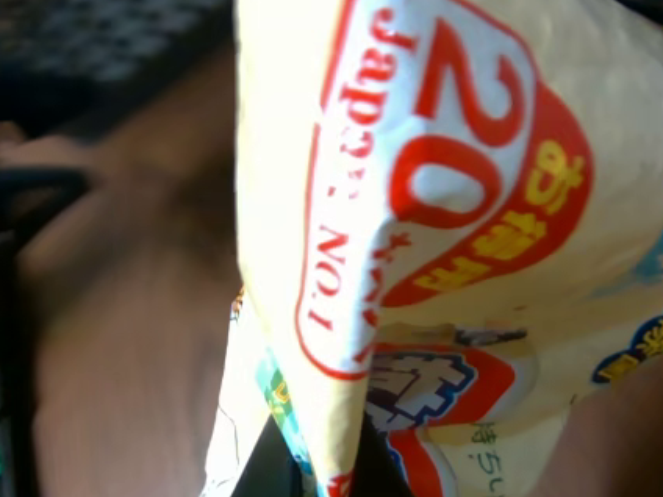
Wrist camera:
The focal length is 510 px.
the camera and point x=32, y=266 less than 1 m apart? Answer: Yep
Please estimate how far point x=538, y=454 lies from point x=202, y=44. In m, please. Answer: I'd say 0.466 m.
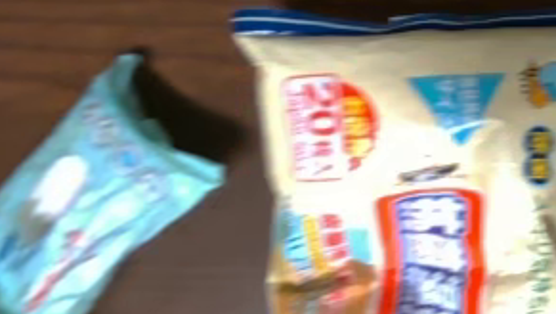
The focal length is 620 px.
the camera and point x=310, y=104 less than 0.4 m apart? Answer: Yep
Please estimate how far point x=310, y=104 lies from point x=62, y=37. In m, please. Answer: I'd say 0.150 m.
